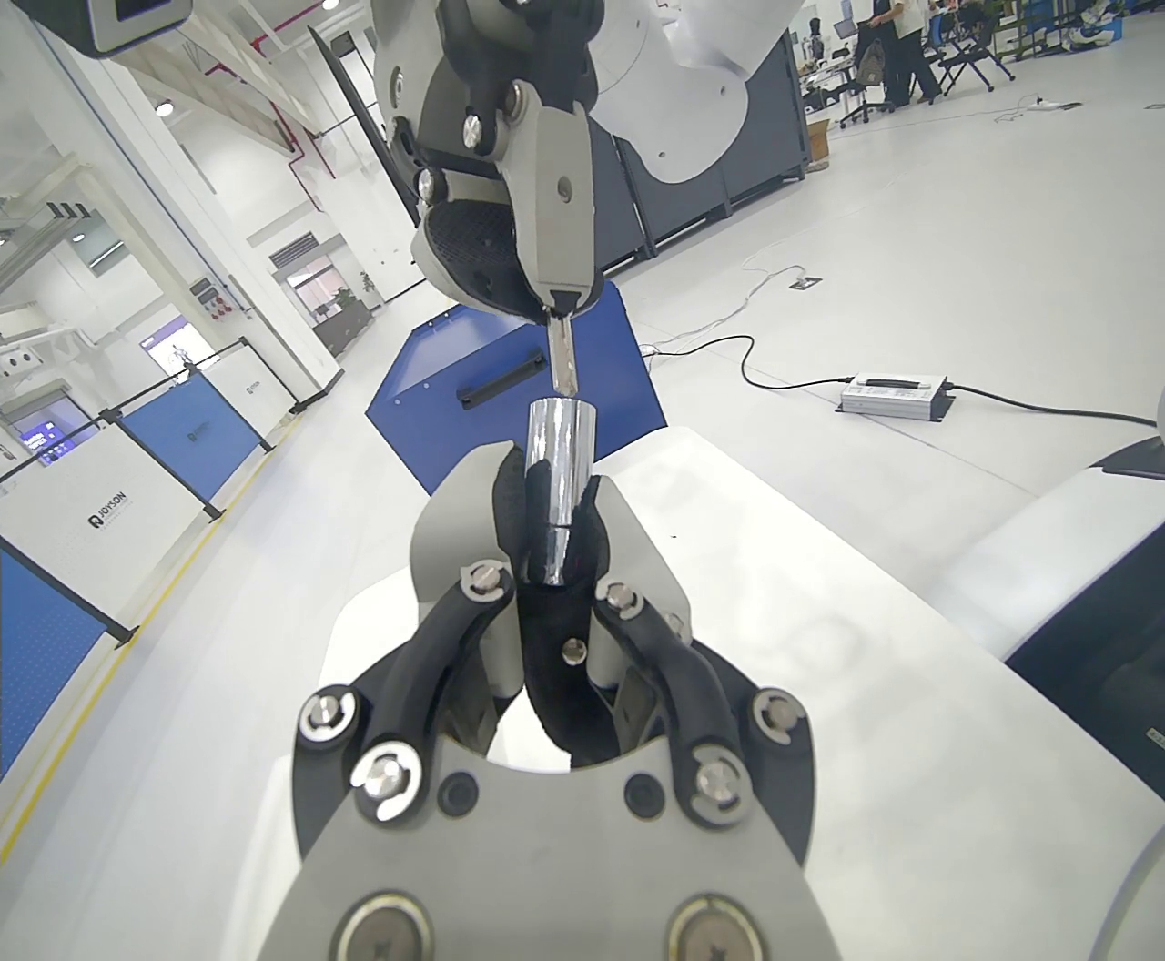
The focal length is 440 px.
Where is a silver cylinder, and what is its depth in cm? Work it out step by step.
Location: (560, 439)
Endpoints: (551, 584), (563, 398)
Apparent size = sqrt((563 - 551)**2 + (584 - 398)**2) = 186 px
True size ~ 4.9 cm
Depth = focal length * true size / apparent size = 440 * 4.9 / 186 = 11.6 cm
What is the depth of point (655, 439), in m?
0.643
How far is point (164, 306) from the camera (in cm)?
486.9
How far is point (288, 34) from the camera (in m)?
4.956
